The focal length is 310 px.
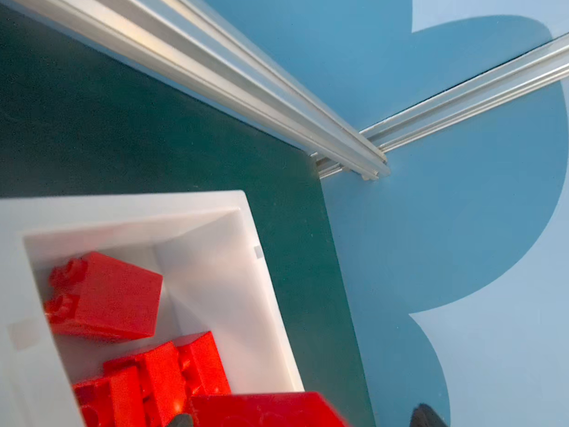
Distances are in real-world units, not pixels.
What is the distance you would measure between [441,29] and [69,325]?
0.376 m

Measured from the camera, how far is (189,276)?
18.4 cm

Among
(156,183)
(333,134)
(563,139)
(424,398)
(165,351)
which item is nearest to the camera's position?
(165,351)

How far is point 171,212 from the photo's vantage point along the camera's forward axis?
0.479 feet

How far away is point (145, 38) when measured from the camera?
0.170m

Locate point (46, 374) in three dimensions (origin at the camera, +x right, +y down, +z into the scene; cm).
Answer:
(-6.9, 4.4, 9.2)

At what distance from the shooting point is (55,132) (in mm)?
175

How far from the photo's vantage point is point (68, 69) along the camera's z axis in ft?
0.625

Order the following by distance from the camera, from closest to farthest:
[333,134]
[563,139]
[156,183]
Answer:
[156,183]
[333,134]
[563,139]

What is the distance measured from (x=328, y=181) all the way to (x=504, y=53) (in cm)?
28.8

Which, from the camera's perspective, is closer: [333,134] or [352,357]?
[333,134]

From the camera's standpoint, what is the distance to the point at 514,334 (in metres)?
0.401

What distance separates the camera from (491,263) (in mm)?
420

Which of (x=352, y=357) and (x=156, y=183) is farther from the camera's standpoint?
(x=352, y=357)

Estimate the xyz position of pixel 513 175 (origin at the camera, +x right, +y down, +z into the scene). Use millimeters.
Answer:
(314, -48, 410)

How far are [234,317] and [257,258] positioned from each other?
0.113 ft

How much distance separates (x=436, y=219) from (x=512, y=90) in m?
0.185

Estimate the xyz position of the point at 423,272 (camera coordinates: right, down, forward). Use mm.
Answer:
(217, 86, 466)

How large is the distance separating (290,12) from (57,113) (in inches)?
7.26

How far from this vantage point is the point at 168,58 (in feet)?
0.598

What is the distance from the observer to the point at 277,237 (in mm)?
323

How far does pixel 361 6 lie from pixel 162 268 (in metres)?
0.253

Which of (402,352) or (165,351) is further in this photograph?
(402,352)
